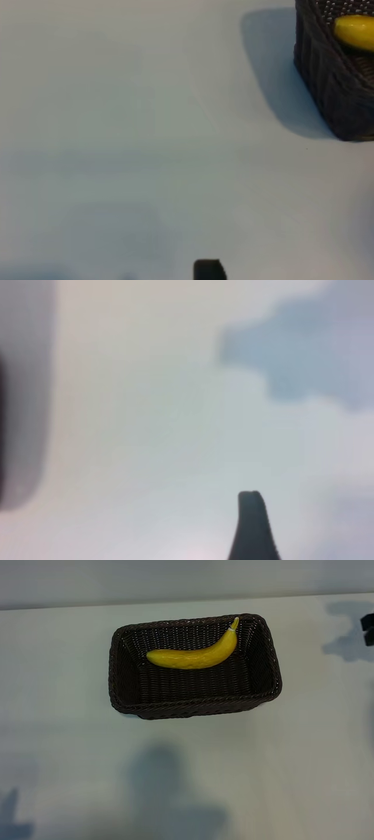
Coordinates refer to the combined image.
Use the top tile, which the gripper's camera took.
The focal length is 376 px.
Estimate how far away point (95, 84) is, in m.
0.37
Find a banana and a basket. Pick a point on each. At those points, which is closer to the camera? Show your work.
Banana: at (355, 30), depth ≈ 38.2 cm
Basket: at (330, 88), depth ≈ 33.3 cm
Compare the depths: 33.3 < 38.2
Closer: basket
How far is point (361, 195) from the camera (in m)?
0.33
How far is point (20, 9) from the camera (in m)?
0.42
